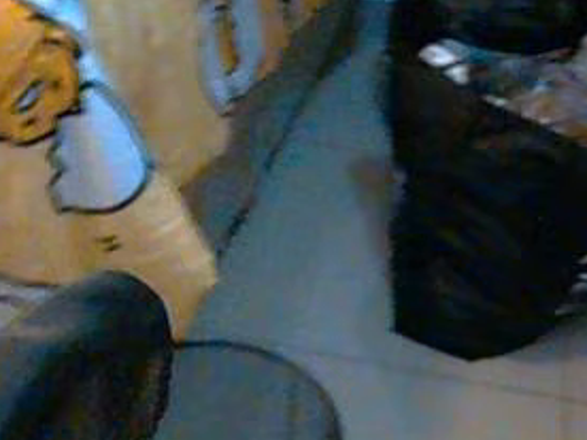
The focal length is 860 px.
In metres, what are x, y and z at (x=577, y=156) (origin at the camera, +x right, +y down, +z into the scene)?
(0.334, -0.074, 0.996)

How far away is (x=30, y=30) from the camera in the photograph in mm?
661

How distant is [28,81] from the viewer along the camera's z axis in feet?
2.195

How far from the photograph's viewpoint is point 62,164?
27.53 inches

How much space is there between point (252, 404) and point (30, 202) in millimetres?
273

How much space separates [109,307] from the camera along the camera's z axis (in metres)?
0.092

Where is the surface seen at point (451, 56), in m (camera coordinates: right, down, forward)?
(0.225, -0.230, 1.218)

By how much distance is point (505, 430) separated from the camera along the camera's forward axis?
3.353 feet

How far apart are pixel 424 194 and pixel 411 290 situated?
0.131 metres

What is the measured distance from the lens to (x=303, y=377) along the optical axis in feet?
2.518

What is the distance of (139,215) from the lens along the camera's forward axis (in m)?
0.705

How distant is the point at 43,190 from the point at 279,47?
1.692ft

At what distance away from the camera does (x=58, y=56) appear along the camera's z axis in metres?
0.668

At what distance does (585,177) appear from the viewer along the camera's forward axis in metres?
1.005

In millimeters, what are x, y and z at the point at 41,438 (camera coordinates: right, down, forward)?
(-20, 18, 72)
